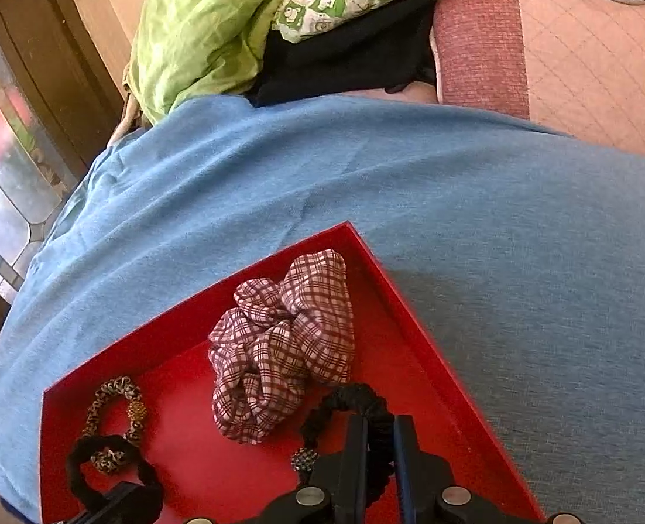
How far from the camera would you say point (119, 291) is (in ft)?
0.864

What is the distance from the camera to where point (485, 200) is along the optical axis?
23.2 cm

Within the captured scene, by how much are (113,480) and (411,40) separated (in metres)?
0.502

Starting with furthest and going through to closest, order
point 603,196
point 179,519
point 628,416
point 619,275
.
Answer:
point 603,196 → point 619,275 → point 179,519 → point 628,416

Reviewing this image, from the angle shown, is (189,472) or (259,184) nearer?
(189,472)

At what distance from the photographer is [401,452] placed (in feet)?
0.286

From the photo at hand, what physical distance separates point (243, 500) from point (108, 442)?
0.264ft

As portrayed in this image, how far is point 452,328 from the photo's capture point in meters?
0.171

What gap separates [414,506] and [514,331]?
123 mm

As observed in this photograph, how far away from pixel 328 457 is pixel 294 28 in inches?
18.42

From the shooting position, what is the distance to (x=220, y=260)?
26.2cm

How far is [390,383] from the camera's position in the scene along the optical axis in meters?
0.158

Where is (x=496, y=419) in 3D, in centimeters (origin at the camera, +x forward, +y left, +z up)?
(13.2, -7.6, -6.7)

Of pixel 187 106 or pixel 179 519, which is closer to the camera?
pixel 179 519

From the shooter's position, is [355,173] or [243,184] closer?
[355,173]

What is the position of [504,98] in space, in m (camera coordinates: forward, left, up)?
(0.318, -0.180, 0.183)

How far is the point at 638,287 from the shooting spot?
0.149 meters

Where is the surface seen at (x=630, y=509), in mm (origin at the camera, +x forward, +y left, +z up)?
(79, -126, -96)

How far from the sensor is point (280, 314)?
0.165m

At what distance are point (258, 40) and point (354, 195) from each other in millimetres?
333

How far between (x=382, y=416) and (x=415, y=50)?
1.385 feet

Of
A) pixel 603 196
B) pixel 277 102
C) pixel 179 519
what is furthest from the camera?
pixel 277 102

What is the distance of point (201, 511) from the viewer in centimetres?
13.6
